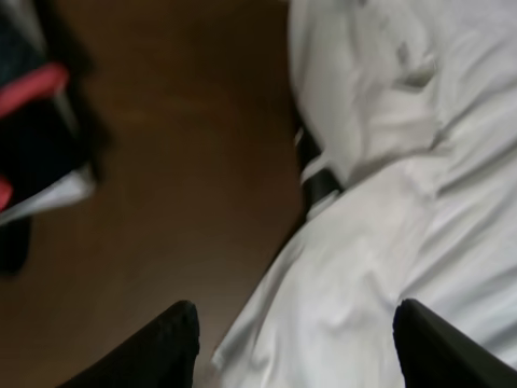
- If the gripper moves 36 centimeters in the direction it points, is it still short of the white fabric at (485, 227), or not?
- no
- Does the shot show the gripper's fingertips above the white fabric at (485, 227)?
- no
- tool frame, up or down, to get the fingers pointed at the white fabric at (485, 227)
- down
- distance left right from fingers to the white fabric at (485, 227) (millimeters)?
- right by 165 millimeters
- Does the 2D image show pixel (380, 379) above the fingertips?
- no
